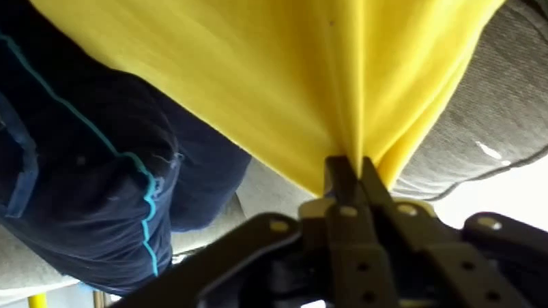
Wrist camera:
Operator: How far back from the spot at pixel <308, 154> is the spot at pixel <147, 240> along the optical axis, in cm? Number only.
Robot: 33.9
Operator: How far back from the spot at pixel <130, 150> is the spot at pixel <521, 153> along the optical axis, in cm? Number only.
Robot: 10.4
Operator: How far back from the spot at pixel <460, 130> is the spot at pixel <63, 299> along the optical axis, in cm? Number only.
Robot: 183.5
